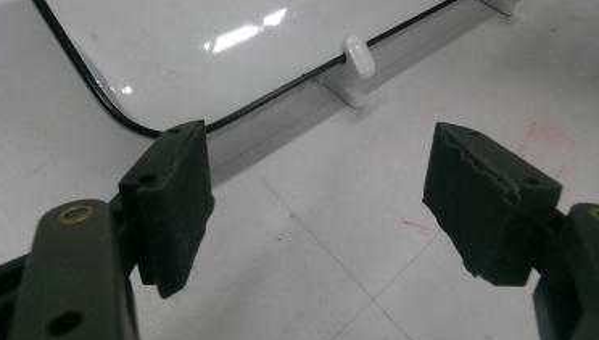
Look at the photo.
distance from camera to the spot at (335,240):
6 inches
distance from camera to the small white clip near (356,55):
7 inches
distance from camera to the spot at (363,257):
6 inches
